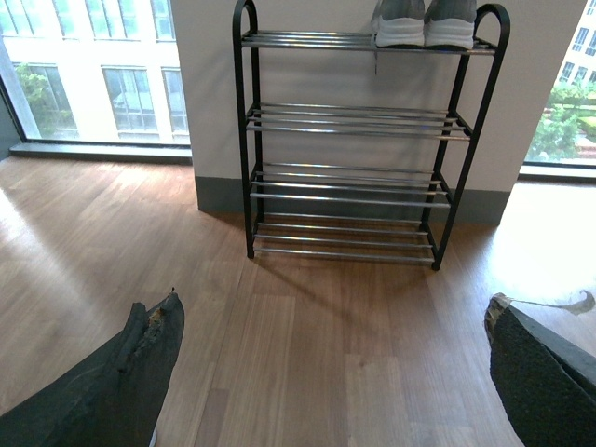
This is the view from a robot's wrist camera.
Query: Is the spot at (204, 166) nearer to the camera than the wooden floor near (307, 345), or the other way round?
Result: Of the wooden floor near (307, 345) and the spot at (204, 166), the lower depth value goes to the wooden floor near (307, 345).
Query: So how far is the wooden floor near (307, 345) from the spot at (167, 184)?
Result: In the real scene, the wooden floor near (307, 345) and the spot at (167, 184) are separated by 34.0 in, point to point.
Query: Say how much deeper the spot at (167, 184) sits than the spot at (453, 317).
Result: The spot at (167, 184) is farther from the camera than the spot at (453, 317) by 21.3 in.
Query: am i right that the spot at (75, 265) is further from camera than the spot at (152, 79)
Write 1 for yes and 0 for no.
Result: 0
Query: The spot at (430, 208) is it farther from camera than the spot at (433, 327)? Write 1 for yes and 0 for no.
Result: 1
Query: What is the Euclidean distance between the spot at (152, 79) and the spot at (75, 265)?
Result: The distance from the spot at (152, 79) to the spot at (75, 265) is 34.0 in.
